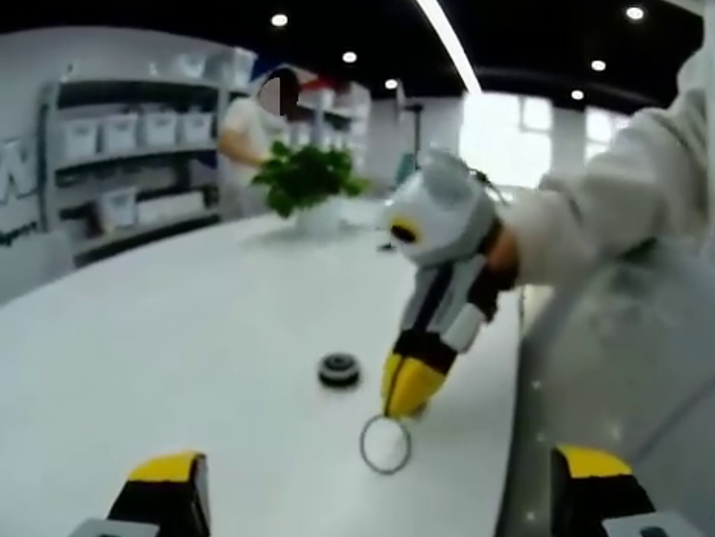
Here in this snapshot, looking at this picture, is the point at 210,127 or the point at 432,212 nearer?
the point at 432,212

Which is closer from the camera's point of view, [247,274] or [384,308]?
[384,308]

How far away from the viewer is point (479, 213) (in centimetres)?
22.0

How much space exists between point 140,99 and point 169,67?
369 mm

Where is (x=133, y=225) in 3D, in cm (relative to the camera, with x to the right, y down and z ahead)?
(-166.2, -36.2, 197.3)

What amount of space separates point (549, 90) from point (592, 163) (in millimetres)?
5481

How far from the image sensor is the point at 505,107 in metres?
4.388

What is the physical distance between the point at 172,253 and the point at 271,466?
2.866ft

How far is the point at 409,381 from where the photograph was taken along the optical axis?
21.1 cm

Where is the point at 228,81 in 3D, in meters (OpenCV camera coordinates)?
(-1.120, -1.651, 2.320)

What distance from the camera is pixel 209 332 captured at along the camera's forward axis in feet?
1.347

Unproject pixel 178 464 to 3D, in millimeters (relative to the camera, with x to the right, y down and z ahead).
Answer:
(-59, 61, 79)

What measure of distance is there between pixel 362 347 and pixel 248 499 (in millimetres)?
231

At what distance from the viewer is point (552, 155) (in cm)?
419.2

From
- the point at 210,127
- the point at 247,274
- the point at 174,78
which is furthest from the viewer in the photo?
the point at 210,127

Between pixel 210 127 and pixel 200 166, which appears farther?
pixel 200 166

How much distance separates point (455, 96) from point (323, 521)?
226.49 inches

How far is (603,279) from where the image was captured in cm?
28.7

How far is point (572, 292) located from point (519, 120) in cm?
520.4

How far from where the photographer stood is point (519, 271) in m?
0.236

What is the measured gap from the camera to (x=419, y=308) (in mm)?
254

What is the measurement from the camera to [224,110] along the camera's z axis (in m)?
2.311

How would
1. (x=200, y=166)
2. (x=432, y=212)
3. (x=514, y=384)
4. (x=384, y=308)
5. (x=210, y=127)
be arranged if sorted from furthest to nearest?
(x=200, y=166) > (x=210, y=127) > (x=384, y=308) > (x=514, y=384) > (x=432, y=212)
